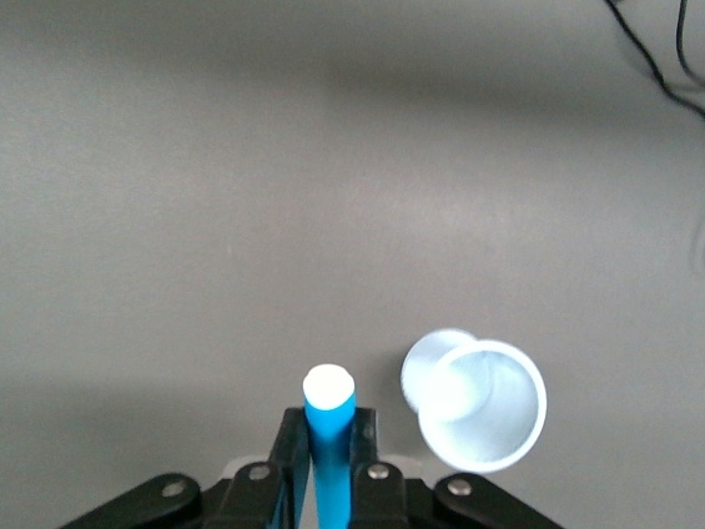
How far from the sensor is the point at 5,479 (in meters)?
0.39

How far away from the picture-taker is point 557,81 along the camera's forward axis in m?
0.43

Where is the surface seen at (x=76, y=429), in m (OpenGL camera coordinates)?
(-0.227, -0.136, -0.392)

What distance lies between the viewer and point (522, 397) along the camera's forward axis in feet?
1.18

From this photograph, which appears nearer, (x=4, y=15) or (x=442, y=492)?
(x=442, y=492)

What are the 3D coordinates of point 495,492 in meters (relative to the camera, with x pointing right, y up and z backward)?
(0.033, -0.053, -0.110)

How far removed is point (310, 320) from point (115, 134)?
0.22m

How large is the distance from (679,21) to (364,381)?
0.43 m

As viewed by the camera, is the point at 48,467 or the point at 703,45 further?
the point at 703,45

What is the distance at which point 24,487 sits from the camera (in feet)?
1.27

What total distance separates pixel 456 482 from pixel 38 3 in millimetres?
478

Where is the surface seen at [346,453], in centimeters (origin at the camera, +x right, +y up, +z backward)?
(-0.2, -5.8, -14.6)

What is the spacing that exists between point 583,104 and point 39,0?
0.47m

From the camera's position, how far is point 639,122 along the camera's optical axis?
44.2 cm

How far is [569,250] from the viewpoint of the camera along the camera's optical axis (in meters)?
0.43

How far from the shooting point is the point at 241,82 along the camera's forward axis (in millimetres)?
409

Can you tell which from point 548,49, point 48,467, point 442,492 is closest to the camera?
point 442,492

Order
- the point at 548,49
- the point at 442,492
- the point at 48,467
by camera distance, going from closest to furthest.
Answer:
the point at 442,492, the point at 48,467, the point at 548,49

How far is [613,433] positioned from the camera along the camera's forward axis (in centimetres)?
43.7

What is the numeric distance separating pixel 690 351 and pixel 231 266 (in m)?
0.43

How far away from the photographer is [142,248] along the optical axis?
399 millimetres

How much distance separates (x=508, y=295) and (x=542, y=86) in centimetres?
18.9
